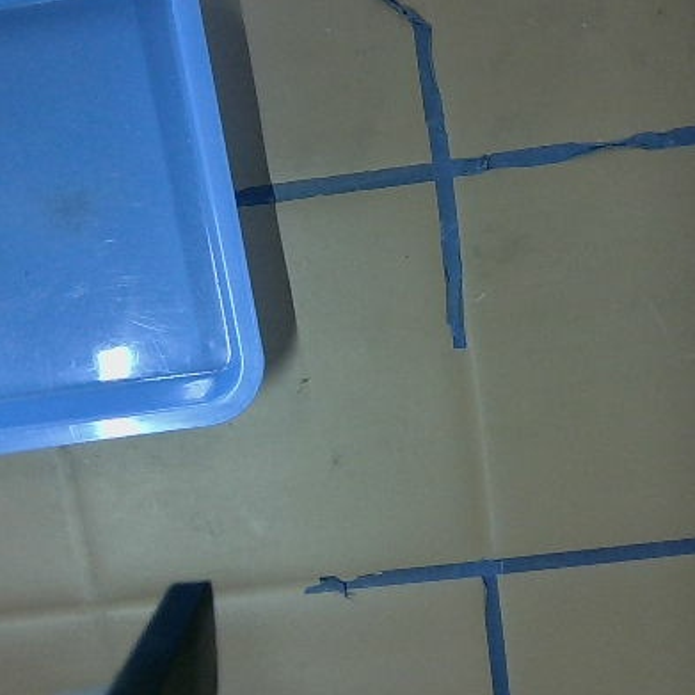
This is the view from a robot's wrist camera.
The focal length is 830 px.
For alignment with the shallow blue plastic tray at 38,285, would you move the gripper left or right? Reply in plain English.

Left for the shallow blue plastic tray at 38,285.

How far away along the pointing direction is the shallow blue plastic tray at 38,285 from the gripper fingertips? [cm] Reply in plain English.

32.1 cm or so.

Going by the picture from the wrist, should the gripper shift up or shift down to point at the shallow blue plastic tray at 38,285? Reply in plain English.

Up, in its own frame.

